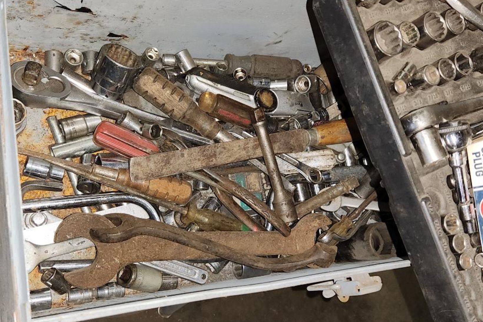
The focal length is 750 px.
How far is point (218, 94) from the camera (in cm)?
87.8
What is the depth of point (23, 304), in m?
0.660
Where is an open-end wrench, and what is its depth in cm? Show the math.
Location: (174, 249)
Edges: (57, 240), (333, 252)
Size in pixels = sqrt((333 - 57)^2 + (252 - 240)^2) = 276 px
True size: about 28.6 cm
Depth = focal length * true size / size in pixels = 750 * 28.6 / 276 = 77.7 cm
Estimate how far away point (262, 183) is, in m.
0.904
